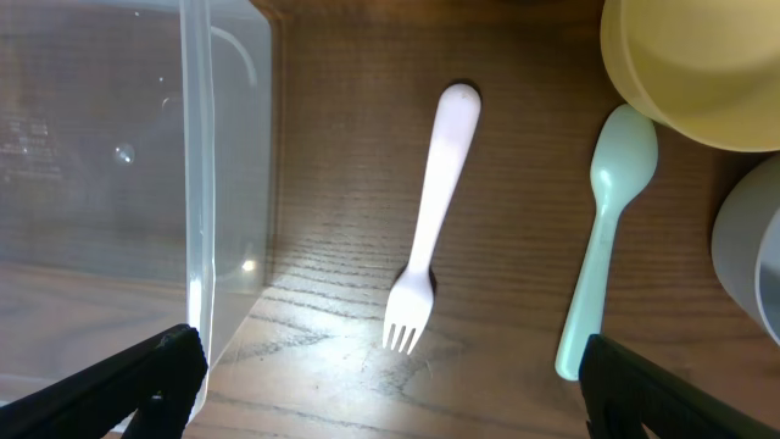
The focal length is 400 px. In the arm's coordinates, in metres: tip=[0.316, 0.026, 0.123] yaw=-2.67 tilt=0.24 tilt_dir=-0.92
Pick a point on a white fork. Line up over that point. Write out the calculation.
White fork: at (410, 300)
Spot straight below the gripper: (398, 233)
Offset right in the picture ≈ 0.007 m
Offset up in the picture ≈ -0.037 m
Picture right, in the arm's axes = (cos(yaw), sin(yaw)) = (cos(-2.67), sin(-2.67)) = (-0.891, -0.454)
Picture up, in the arm's axes = (-sin(yaw), cos(yaw)) = (0.454, -0.891)
Move = offset right × picture right + offset up × picture up = 0.007 × (-0.891, -0.454) + (-0.037) × (0.454, -0.891) = (-0.023, 0.030) m
New position = tip + move = (0.316, 0.026) + (-0.023, 0.030) = (0.293, 0.056) m
Length of the move = √((-0.023)² + 0.030²) = 0.038 m
Lined up to begin with (within 0.02 m)? 0.038 ≥ 0.02, so no
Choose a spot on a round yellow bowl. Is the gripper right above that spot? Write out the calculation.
Round yellow bowl: at (689, 49)
Spot straight below the gripper: (398, 233)
Offset right in the picture ≈ 0.145 m
Offset up in the picture ≈ 0.098 m
Picture right, in the arm's axes = (cos(yaw), sin(yaw)) = (cos(-2.67), sin(-2.67)) = (-0.891, -0.454)
Picture up, in the arm's axes = (-sin(yaw), cos(yaw)) = (0.454, -0.891)
Move = offset right × picture right + offset up × picture up = 0.145 × (-0.891, -0.454) + 0.098 × (0.454, -0.891) = (-0.085, -0.153) m
New position = tip + move = (0.316, 0.026) + (-0.085, -0.153) = (0.231, -0.127) m
Length of the move = √((-0.085)² + (-0.153)²) = 0.175 m
Lined up (within 0.02 m)? 0.175 ≥ 0.02, so no
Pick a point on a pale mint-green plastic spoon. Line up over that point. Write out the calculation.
Pale mint-green plastic spoon: at (624, 162)
Spot straight below the gripper: (398, 233)
Offset right in the picture ≈ 0.117 m
Offset up in the picture ≈ 0.042 m
Picture right, in the arm's axes = (cos(yaw), sin(yaw)) = (cos(-2.67), sin(-2.67)) = (-0.891, -0.454)
Picture up, in the arm's axes = (-sin(yaw), cos(yaw)) = (0.454, -0.891)
Move = offset right × picture right + offset up × picture up = 0.117 × (-0.891, -0.454) + 0.042 × (0.454, -0.891) = (-0.085, -0.091) m
New position = tip + move = (0.316, 0.026) + (-0.085, -0.091) = (0.231, -0.065) m
Length of the move = √((-0.085)² + (-0.091)²) = 0.125 m
Lined up to begin with (within 0.02 m)? 0.125 ≥ 0.02, so no
